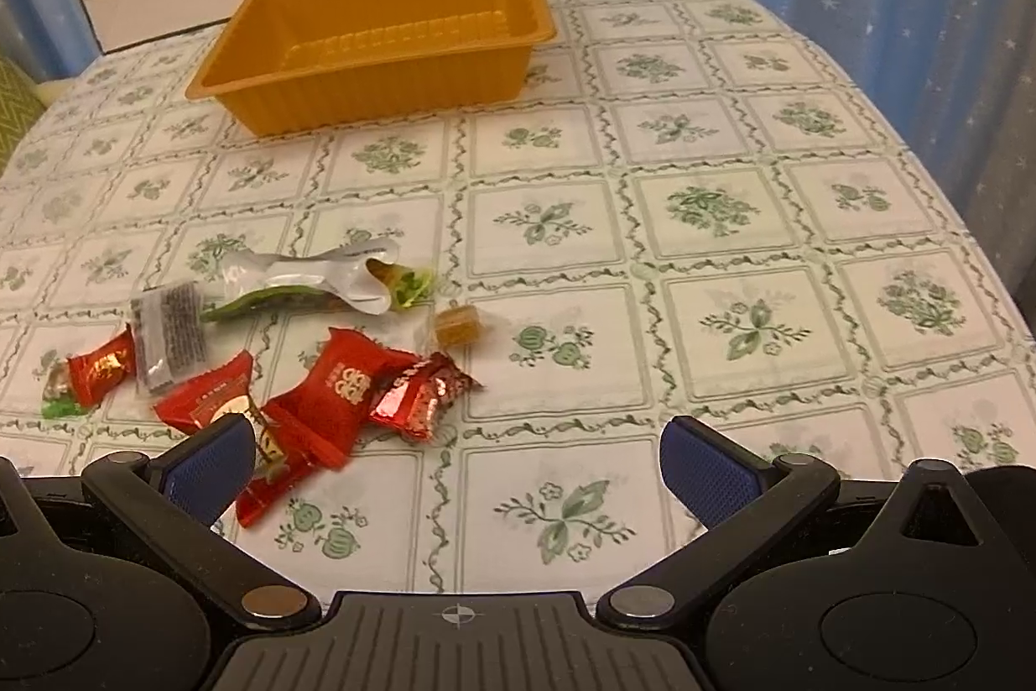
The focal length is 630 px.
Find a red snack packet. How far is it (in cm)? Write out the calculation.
Position in the image: (424, 388)
Opposite edges: (394, 428), (453, 361)
Span in the image = √((453 - 394)² + (428 - 361)²) = 89 px
True span ≈ 4.1 cm
Distance = focal length × true span / span in the image = 630 × 4.1 / 89 = 29.0 cm
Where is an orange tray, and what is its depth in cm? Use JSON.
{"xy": [438, 28], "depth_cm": 56.2}
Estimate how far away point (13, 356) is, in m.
0.350
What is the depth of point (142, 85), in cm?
61.1
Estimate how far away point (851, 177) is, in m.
0.342
